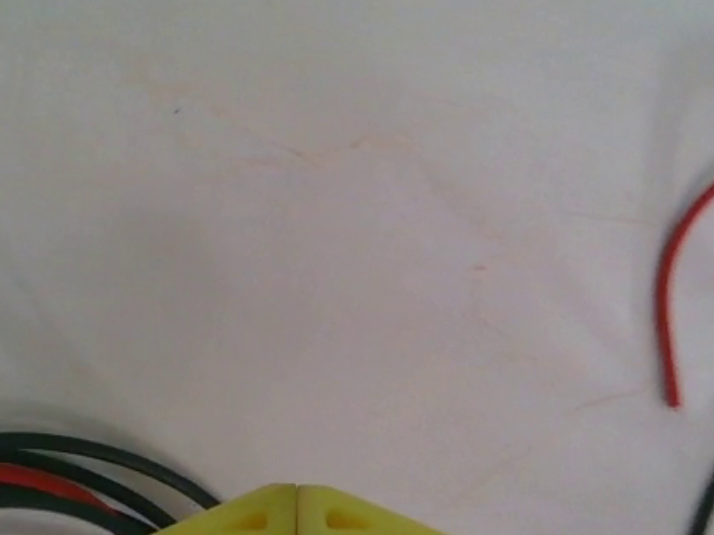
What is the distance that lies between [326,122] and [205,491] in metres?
0.09

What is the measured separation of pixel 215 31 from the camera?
5.72 inches

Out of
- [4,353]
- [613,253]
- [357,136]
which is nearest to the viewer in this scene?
[4,353]

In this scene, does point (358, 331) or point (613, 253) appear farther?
point (613, 253)

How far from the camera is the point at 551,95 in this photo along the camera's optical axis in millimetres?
171

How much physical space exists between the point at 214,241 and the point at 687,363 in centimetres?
12.7

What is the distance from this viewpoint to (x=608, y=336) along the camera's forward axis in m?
0.18

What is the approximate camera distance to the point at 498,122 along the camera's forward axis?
167 millimetres

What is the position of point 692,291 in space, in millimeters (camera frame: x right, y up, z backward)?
(87, -6, -185)

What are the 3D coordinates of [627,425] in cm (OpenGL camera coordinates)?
(6.8, -4.0, -18.0)

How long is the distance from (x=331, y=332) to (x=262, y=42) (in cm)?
6.7

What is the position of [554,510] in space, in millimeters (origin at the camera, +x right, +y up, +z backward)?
(49, -60, -173)

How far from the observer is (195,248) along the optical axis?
0.14m

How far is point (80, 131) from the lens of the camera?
13.6 cm

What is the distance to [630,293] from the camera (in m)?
0.18

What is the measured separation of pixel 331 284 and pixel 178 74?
0.06m

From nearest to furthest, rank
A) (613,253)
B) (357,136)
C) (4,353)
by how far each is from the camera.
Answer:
(4,353) → (357,136) → (613,253)

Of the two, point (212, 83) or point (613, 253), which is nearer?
point (212, 83)

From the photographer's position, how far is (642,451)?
181 mm

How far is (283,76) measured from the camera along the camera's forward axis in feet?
0.49

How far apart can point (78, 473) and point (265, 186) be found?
0.07 meters

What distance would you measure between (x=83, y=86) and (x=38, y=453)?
0.08 metres
